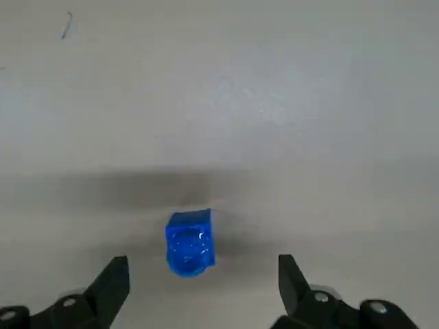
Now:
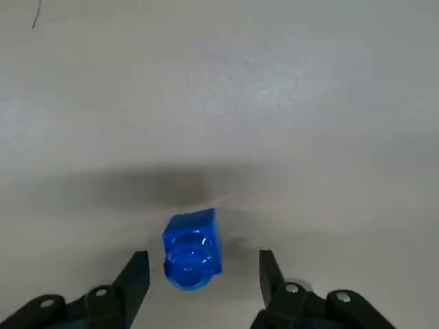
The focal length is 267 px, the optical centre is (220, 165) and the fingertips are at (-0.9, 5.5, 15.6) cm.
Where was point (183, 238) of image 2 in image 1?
[183, 233]
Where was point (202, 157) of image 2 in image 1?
[203, 163]
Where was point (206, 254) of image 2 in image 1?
[203, 247]
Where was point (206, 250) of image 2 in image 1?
[203, 244]
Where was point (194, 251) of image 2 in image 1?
[193, 243]
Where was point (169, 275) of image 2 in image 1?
[170, 263]
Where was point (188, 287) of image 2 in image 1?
[187, 274]
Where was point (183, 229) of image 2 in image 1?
[184, 225]
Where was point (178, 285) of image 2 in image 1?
[177, 271]
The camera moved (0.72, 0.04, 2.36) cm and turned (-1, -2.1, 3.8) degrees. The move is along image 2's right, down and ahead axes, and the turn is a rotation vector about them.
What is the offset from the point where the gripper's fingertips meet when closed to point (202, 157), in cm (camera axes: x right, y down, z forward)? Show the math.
Match in image 1: (203, 163)
Lens distortion: small
Corrected for the turn = (203, 163) rotated by (1, 2.1, -3.8) degrees = (213, 159)
Parallax in x = 213 - 202 = 11 px
Pixels from centre = 213 - 220 = -7 px
Depth = (focal length * move right - pixels from centre * move ahead) / parallax = (267 * 0.72 - (-7) * 2.36) / 11 = (192.24 - (-16.52)) / 11 = 208.76 / 11 = 19.0 cm
Right of the camera = (x - centre x) * depth / focal length = (202 - 220) * 19.0 / 267 = -1.3 cm
Down from the camera = (y - centre y) * depth / focal length = (157 - 165) * 19.0 / 267 = -0.6 cm
From the fingertips = (right, down, depth) - fingertips = (-1.3, -0.6, 19.0) - (-0.9, 5.5, 15.6) = (-0.4, -6.1, 3.4) cm
Is that point where the fingertips would close? no
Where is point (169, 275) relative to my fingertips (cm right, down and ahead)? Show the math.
Match in image 1: (170, 263)
Lens distortion: small
Corrected for the turn = (170, 263) rotated by (1, 2.1, -3.8) degrees = (187, 260)
Parallax in x = 187 - 169 = 18 px
Pixels from centre = 187 - 220 = -33 px
Depth = (focal length * move right - pixels from centre * move ahead) / parallax = (267 * 0.72 - (-33) * 2.36) / 18 = (192.24 - (-77.88)) / 18 = 270.12 / 18 = 15.0 cm
Right of the camera = (x - centre x) * depth / focal length = (169 - 220) * 15.0 / 267 = -2.9 cm
Down from the camera = (y - centre y) * depth / focal length = (275 - 165) * 15.0 / 267 = 6.2 cm
From the fingertips = (right, down, depth) - fingertips = (-2.9, 6.2, 15.0) - (-0.9, 5.5, 15.6) = (-2.0, 0.7, -0.6) cm
Is that point where the fingertips would close? maybe
